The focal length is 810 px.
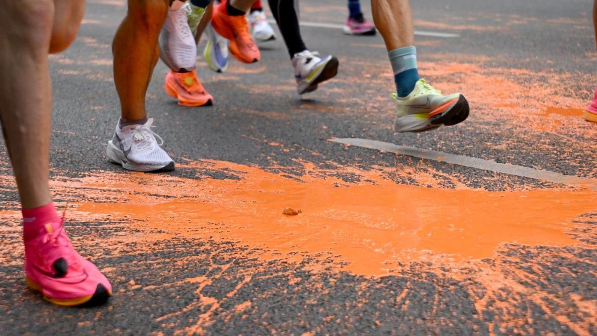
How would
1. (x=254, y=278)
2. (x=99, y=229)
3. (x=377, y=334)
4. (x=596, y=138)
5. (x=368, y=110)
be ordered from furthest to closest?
(x=368, y=110)
(x=596, y=138)
(x=99, y=229)
(x=254, y=278)
(x=377, y=334)

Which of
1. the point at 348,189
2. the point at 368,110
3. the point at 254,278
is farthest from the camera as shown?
the point at 368,110

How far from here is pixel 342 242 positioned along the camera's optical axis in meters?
2.53

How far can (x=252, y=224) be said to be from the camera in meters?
2.74

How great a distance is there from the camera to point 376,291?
2.15 m

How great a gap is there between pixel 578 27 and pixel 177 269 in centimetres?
705

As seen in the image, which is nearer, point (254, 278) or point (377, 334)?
point (377, 334)

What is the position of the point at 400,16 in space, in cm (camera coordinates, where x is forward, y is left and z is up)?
(383, -48, 71)

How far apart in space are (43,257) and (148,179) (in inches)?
47.9

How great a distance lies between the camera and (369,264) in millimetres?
2342

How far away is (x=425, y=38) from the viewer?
7854 mm

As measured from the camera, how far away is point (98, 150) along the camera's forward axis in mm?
3866

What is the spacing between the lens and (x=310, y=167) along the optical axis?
3.53 m

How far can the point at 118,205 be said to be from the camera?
116 inches

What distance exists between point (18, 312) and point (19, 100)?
540 mm

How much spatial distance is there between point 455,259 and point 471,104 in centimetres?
263

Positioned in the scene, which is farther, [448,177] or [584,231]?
[448,177]

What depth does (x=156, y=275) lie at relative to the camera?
7.51 ft

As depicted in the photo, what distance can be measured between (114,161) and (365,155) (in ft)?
3.70

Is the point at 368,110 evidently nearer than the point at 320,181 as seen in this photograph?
No

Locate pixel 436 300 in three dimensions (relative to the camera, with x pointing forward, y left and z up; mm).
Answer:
(2083, -352, -340)

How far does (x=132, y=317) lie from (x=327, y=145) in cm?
206

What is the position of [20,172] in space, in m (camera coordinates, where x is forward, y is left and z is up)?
(2.12, 0.72, -0.01)
